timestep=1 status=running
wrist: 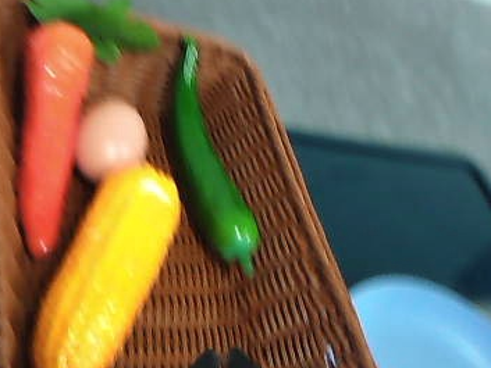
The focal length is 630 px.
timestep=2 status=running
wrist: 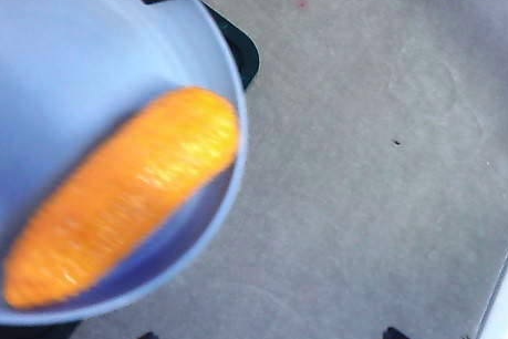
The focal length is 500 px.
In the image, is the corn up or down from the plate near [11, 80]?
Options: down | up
down
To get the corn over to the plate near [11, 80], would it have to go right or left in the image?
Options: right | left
left
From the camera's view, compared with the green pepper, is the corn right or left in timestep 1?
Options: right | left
left
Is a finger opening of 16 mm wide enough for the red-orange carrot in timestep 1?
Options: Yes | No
No
